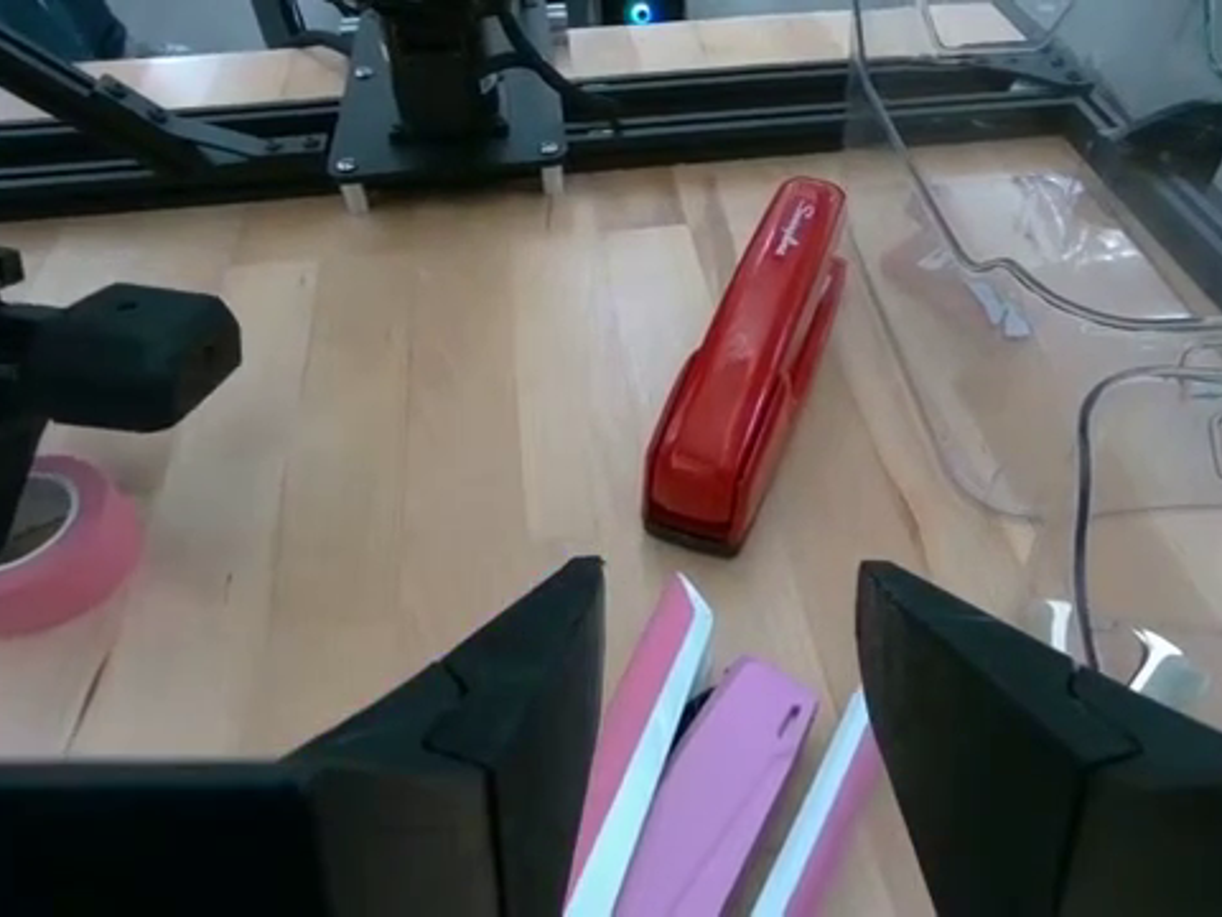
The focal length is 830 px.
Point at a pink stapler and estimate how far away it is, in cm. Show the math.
Location: (747, 734)
Edges: (666, 777), (763, 823)
Span in the image = √((763 - 666)² + (823 - 777)²) = 107 px
Physical span ≈ 2.8 cm
Distance from the camera = focal length × physical span / span in the image = 830 × 2.8 / 107 = 21.7 cm
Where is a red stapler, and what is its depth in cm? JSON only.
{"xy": [752, 365], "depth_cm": 29.4}
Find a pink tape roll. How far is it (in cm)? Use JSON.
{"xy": [16, 597], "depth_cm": 26.4}
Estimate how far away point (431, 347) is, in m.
0.373
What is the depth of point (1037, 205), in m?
0.441
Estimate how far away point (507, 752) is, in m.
0.060
